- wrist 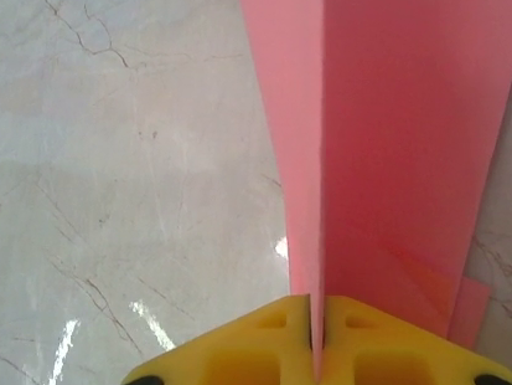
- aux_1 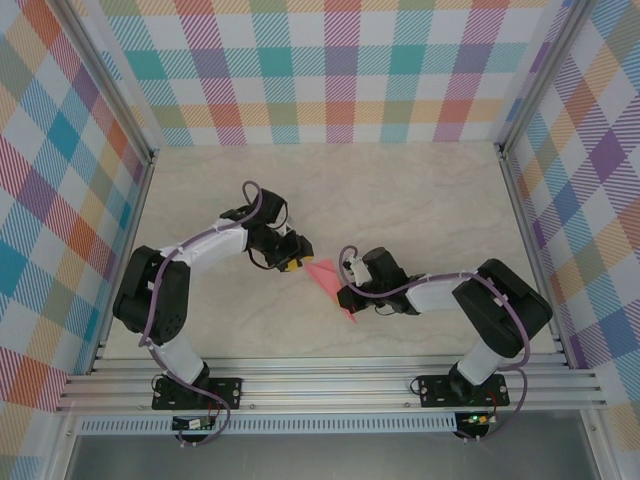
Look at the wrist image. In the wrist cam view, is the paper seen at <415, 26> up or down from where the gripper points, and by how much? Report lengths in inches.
up 2.0 inches
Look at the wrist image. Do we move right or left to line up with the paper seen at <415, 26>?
right
